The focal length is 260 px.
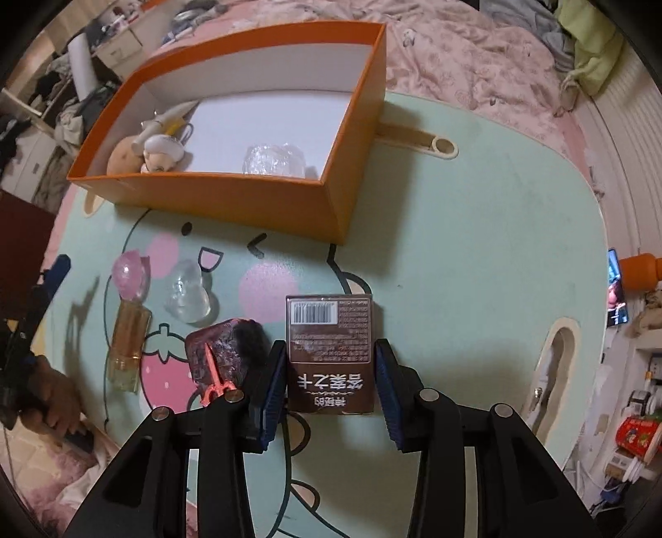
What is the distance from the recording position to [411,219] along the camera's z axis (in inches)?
5.16

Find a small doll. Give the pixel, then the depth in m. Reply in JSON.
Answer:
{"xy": [159, 155], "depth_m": 0.145}

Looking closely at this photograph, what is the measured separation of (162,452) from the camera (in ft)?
0.149

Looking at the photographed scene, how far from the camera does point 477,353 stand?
0.113m

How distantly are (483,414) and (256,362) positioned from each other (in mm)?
100

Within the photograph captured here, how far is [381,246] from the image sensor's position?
0.427ft

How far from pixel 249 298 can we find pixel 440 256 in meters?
0.105

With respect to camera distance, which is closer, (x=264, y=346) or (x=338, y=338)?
(x=338, y=338)

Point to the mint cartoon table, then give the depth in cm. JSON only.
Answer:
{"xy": [455, 248], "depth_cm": 12.5}

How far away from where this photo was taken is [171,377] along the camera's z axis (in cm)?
13.1

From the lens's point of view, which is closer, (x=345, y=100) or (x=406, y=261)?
(x=406, y=261)

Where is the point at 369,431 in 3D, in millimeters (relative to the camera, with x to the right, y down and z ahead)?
(20, 77, 113)

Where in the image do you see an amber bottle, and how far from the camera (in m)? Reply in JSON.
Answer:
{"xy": [128, 348], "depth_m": 0.133}

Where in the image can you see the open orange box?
(232, 199)

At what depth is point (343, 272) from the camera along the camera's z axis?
130mm

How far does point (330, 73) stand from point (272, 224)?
119 millimetres

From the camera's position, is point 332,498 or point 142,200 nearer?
point 332,498

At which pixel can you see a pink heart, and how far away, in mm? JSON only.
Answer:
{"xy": [130, 273], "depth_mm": 140}

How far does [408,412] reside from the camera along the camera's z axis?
6.9 centimetres

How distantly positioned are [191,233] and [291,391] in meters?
0.116

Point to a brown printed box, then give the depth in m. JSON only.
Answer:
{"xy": [331, 352], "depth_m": 0.101}

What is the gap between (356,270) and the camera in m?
0.129

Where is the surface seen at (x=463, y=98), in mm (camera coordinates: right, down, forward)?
(261, -359, 354)
